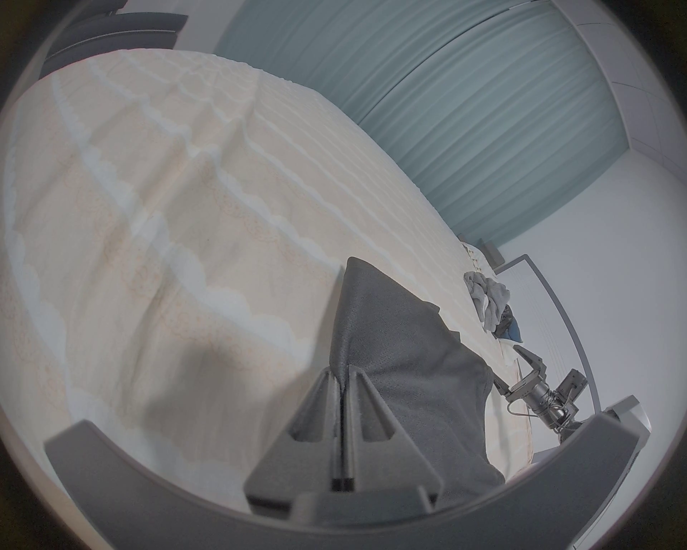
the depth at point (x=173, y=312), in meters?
In this image, the depth of point (x=173, y=312) is roughly 0.064 meters.
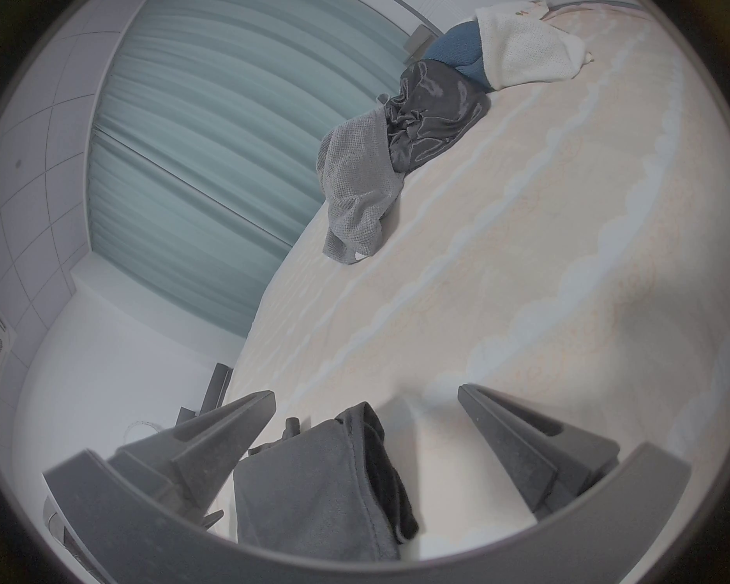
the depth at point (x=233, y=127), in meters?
In this image, the depth of point (x=233, y=127) is roughly 0.924 meters.
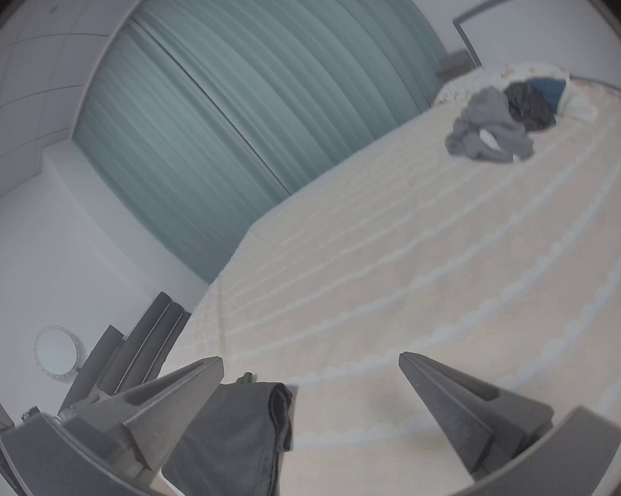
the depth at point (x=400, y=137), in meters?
In this image, the depth of point (x=400, y=137) is roughly 0.786 meters.
